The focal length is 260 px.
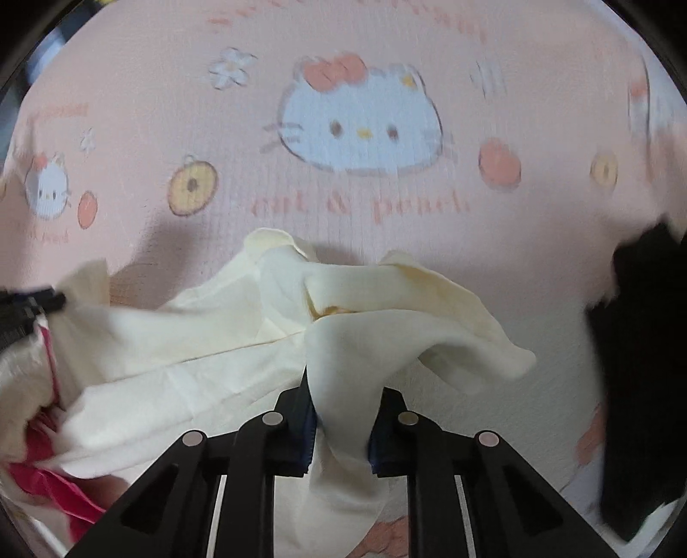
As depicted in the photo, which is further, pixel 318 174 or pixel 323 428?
pixel 318 174

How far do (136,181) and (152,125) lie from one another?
0.10m

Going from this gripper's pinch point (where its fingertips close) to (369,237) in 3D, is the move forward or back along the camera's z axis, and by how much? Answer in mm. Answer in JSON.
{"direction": "forward", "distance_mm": 105}

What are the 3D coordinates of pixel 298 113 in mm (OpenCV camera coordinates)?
(-53, -205, 254)

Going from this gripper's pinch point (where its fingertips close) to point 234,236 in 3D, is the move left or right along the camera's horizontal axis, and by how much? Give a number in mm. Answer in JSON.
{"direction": "left", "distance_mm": 105}

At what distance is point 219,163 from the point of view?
248mm

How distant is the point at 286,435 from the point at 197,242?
22.2 cm

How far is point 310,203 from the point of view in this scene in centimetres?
24.3

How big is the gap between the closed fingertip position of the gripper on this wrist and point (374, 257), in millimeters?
122

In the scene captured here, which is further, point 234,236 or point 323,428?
point 234,236

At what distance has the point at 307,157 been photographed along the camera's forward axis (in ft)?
0.83

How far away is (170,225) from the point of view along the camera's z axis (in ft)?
0.77

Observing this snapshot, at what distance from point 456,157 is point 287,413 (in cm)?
30.9

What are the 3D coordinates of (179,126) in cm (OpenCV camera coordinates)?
(-22.1, -22.1, 25.3)

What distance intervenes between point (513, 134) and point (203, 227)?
0.42 metres

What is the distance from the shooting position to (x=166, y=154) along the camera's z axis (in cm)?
24.9

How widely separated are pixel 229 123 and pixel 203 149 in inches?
1.79

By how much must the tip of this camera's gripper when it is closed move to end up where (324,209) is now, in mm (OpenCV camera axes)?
(-20, -114, 112)

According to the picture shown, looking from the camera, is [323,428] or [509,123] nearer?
[323,428]

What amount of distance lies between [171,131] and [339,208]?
0.875 ft

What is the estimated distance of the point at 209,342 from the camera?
17.5 centimetres

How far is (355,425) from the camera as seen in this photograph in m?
0.08

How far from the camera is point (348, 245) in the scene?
231mm

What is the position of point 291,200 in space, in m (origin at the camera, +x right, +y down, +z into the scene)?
(-0.051, -0.089, 0.244)

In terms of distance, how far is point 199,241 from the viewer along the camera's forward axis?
229mm
